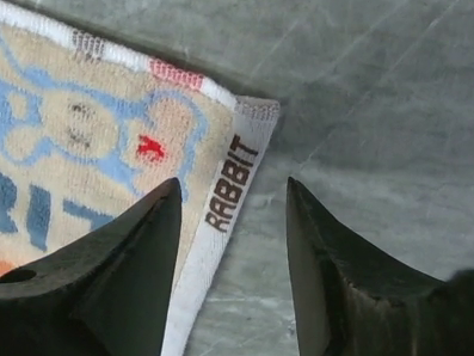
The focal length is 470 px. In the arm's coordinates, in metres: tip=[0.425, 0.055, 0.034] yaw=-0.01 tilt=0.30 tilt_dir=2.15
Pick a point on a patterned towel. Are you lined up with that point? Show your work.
Patterned towel: at (12, 129)
Going straight down, the gripper lands at: (242, 154)
Gap right in the image: about -0.089 m
Gap up in the image: about 0.001 m
Image right, in the arm's axes = (cos(yaw), sin(yaw)) = (cos(-0.01), sin(-0.01)) = (1.000, -0.010)
Image up, in the arm's axes = (-sin(yaw), cos(yaw)) = (0.010, 1.000)
Move = gap right * image right + gap up * image up = -0.089 * (1.000, -0.010) + 0.001 * (0.010, 1.000) = (-0.089, 0.002) m
Target = tip + move = (0.425, 0.055) + (-0.089, 0.002) = (0.336, 0.057) m
Length of the move = sqrt((-0.089)^2 + 0.002^2) = 0.089 m
Lined up (within 0.02 m)? 0.089 >= 0.02, so no
